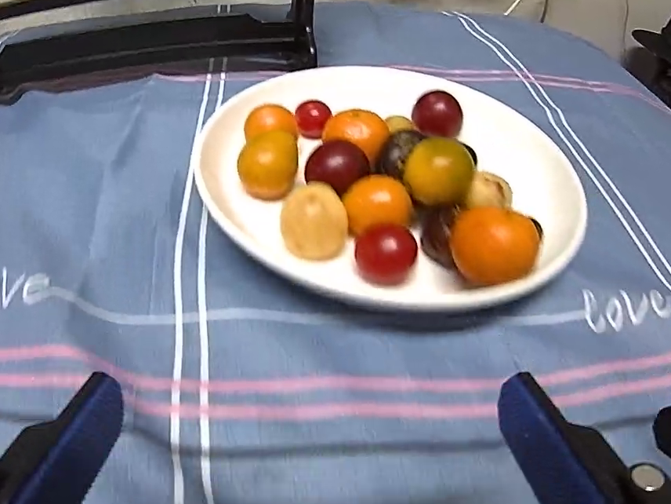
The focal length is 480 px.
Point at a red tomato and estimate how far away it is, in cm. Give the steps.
Pixel: (386, 253)
Opposite edges: (354, 255), (417, 255)
Apparent span = 417 − 354 = 63 px
Physical span ≈ 3.2 cm
Depth = focal length × physical span ÷ apparent span = 480 × 3.2 ÷ 63 = 24.4 cm
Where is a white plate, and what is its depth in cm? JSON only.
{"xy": [560, 180], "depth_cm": 29.9}
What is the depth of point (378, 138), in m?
0.30
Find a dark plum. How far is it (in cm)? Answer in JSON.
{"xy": [437, 111], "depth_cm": 33.7}
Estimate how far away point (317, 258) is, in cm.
25.7
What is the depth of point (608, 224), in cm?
29.9
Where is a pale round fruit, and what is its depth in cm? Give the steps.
Pixel: (313, 229)
Opposite edges: (280, 221), (348, 221)
Apparent span = 348 − 280 = 68 px
Physical span ≈ 3.6 cm
Depth = focal length × physical span ÷ apparent span = 480 × 3.6 ÷ 68 = 25.4 cm
